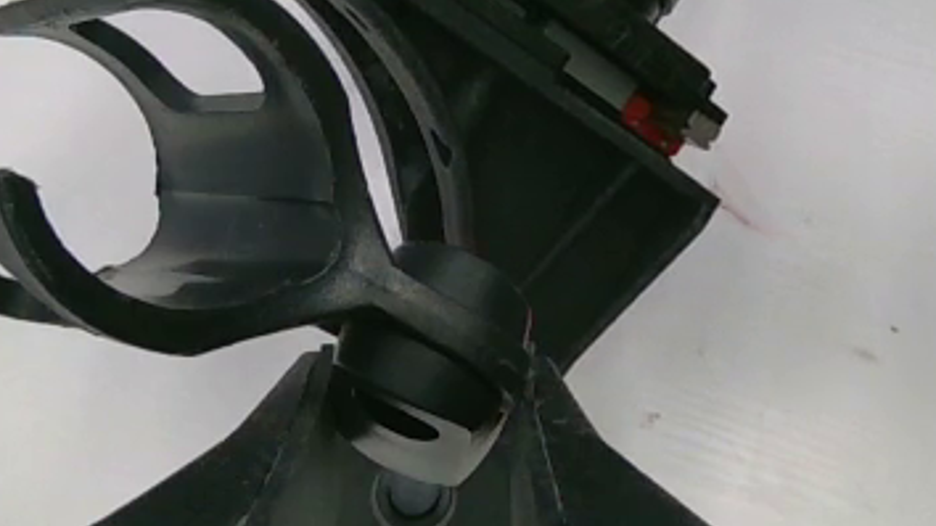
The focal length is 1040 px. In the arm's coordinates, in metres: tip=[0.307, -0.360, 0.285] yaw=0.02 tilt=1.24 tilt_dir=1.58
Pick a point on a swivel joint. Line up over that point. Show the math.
Swivel joint: at (419, 384)
Going straight down, the gripper lands at: (430, 383)
Error right in the picture ≈ -0.001 m
Error up in the picture ≈ -0.006 m
Picture right, in the arm's axes = (cos(yaw), sin(yaw)) = (cos(0.02), sin(0.02)) = (1.000, 0.020)
Picture up, in the arm's axes = (-sin(yaw), cos(yaw)) = (-0.020, 1.000)
Move = error right × picture right + error up × picture up = -0.001 × (1.000, 0.020) + (-0.006) × (-0.020, 1.000) = (-0.001, -0.006) m
Target = tip + move = (0.307, -0.360) + (-0.001, -0.006) = (0.306, -0.366) m
Distance to move = √((-0.001)² + (-0.006)²) = 0.006 m
Already lined up (within 0.02 m)? 0.006 < 0.02, so yes
